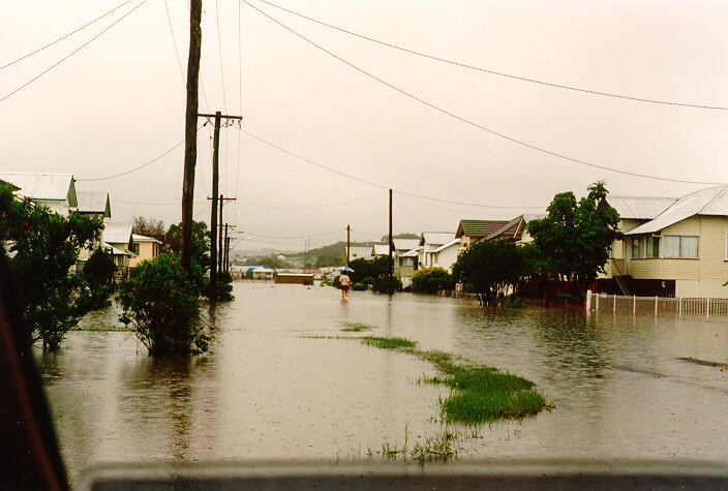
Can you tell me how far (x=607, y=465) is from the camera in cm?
686

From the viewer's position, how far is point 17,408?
8414 millimetres

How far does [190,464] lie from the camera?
21.8 ft

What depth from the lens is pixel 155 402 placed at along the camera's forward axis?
9.65 meters

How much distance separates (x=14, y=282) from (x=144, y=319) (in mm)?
2884

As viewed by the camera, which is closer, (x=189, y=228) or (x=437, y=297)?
(x=189, y=228)

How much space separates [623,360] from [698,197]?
3363 centimetres

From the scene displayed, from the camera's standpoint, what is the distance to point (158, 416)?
8.77 meters

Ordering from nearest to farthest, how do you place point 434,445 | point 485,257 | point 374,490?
1. point 374,490
2. point 434,445
3. point 485,257

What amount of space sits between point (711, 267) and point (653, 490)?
39.5m

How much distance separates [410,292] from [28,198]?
64495 millimetres

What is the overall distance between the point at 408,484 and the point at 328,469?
823 mm

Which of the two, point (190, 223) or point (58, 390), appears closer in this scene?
point (58, 390)

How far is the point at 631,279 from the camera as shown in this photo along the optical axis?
46.2 metres

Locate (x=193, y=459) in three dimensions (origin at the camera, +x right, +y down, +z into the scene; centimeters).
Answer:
(-155, 195, 682)

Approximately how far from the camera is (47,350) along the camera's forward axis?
14.4 metres

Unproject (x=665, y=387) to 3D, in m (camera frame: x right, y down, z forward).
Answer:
(4.81, 2.26, 11.92)

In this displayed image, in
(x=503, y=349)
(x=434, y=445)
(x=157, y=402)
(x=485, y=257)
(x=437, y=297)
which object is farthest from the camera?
(x=437, y=297)

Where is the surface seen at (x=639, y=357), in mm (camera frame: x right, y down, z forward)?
(6016, 2438, 16312)

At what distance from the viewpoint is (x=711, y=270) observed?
137ft

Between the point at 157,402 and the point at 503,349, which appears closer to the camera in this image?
the point at 157,402

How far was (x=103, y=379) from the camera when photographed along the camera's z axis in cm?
1134

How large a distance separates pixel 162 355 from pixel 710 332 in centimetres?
1772
